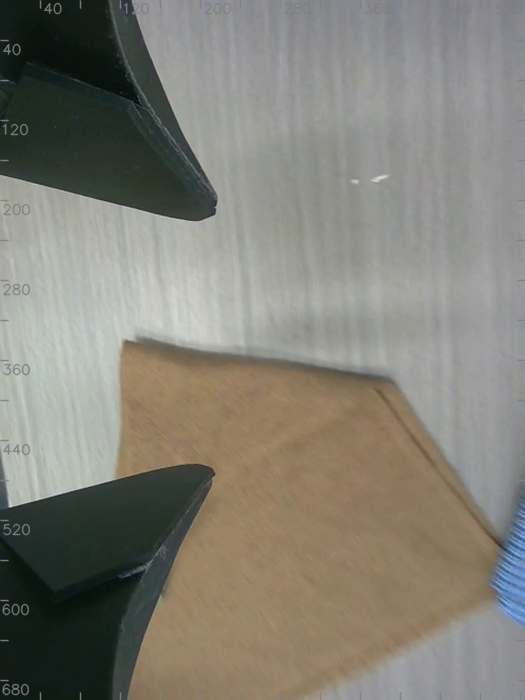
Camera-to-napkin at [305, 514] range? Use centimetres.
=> 35.1
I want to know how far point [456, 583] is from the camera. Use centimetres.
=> 34.5
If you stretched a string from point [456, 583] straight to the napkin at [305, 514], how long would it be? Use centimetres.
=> 13.4
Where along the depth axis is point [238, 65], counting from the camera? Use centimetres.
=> 31.0
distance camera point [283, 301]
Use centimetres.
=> 33.0
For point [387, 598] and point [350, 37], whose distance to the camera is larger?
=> point [387, 598]
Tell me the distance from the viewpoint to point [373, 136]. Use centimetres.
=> 30.7
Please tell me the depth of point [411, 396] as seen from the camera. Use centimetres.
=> 32.9
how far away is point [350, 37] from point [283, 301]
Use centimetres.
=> 19.1
